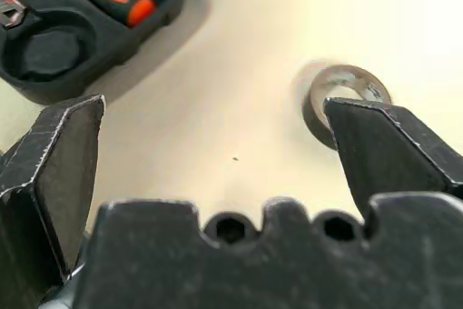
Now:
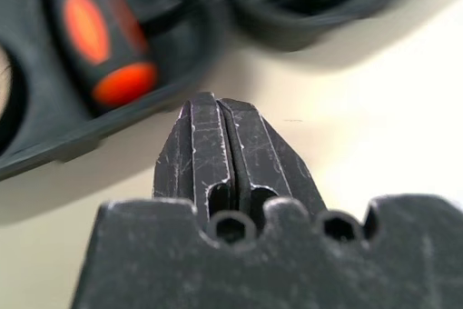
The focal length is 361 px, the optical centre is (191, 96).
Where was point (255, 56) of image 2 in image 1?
out of view
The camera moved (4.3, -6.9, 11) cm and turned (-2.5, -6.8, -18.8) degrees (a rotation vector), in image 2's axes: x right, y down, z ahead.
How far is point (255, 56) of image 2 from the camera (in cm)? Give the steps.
Match in image 1: out of view, so can't triangulate
Depth ≈ 18.7 cm
